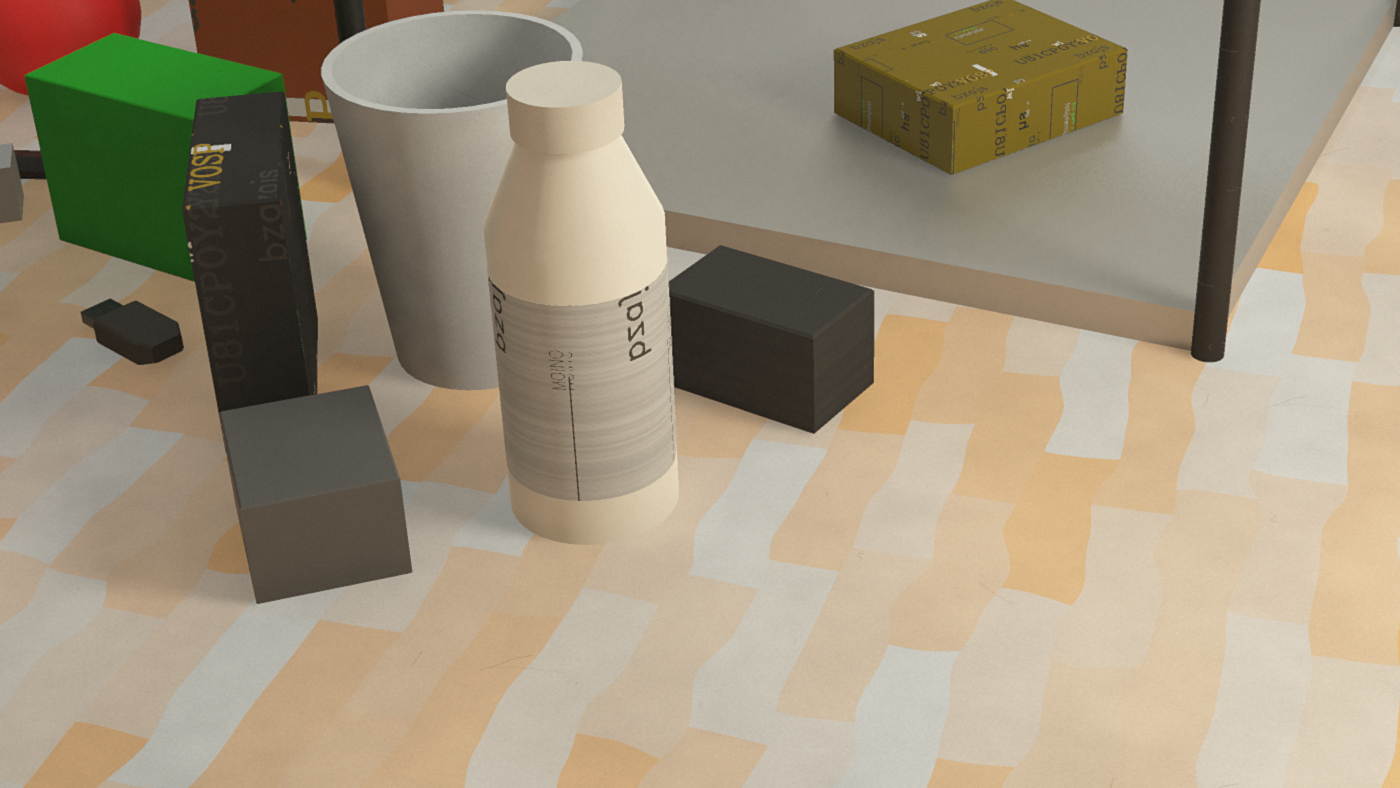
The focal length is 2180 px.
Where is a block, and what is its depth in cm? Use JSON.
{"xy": [771, 337], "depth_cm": 64.6}
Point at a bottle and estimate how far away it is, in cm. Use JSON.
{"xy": [580, 314], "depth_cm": 57.2}
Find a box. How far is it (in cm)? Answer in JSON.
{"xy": [250, 251], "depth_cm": 62.4}
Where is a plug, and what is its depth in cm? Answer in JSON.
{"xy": [134, 331], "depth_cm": 70.5}
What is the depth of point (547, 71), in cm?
57.1
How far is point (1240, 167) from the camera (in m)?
0.648
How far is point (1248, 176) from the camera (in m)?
0.760
